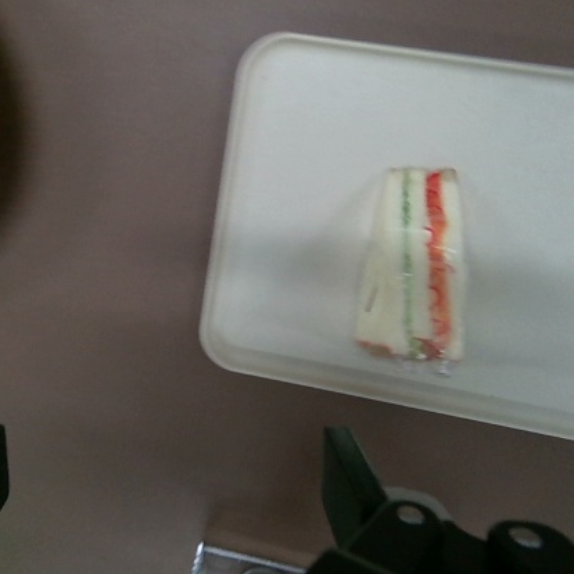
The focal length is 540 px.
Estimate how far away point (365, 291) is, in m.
0.421
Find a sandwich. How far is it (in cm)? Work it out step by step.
Location: (413, 266)
Edges: (408, 358), (417, 168)
Apparent size = √((417 - 408)² + (358 - 168)²) = 190 px
Physical size ≈ 14.8 cm
Depth = focal length · physical size / apparent size = 540 · 14.8 / 190 = 42.1 cm
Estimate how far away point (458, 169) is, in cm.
38.8
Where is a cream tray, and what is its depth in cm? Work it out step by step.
Location: (538, 128)
Edges: (421, 407), (465, 56)
Apparent size = √((465 - 421)² + (407 - 56)²) = 354 px
Physical size ≈ 26.8 cm
Depth = focal length · physical size / apparent size = 540 · 26.8 / 354 = 40.9 cm
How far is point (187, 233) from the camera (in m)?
0.436
